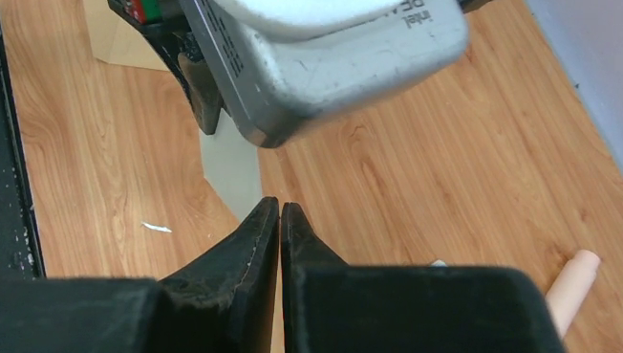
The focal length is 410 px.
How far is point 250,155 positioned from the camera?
0.653 feet

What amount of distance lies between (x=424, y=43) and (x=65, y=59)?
50.3cm

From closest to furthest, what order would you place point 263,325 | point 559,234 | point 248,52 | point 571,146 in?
point 248,52
point 263,325
point 559,234
point 571,146

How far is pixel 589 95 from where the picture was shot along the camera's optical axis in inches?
23.42

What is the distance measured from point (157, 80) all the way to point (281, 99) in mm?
457

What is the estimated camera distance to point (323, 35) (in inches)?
2.48

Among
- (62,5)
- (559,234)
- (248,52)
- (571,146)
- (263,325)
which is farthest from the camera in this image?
(571,146)

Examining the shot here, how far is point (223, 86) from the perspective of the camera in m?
0.076

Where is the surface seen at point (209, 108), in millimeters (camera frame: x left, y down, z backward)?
(48, -32, -190)

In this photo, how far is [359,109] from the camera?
77 millimetres

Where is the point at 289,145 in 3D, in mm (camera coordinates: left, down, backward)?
(27, -36, -481)

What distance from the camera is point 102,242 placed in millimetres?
412

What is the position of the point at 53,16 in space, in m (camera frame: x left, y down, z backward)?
(0.309, -0.190, -0.467)

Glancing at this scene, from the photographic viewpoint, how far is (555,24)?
1.995 ft

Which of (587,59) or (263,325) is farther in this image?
(587,59)

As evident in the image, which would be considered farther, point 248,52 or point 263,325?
point 263,325

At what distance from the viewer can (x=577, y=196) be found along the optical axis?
0.544 m

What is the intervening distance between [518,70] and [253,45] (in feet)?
2.027

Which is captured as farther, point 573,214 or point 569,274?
point 573,214

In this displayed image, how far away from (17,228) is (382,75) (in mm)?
456

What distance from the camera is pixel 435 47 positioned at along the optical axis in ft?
0.233

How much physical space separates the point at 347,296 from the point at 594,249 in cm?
61.1

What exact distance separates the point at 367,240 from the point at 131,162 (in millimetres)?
276
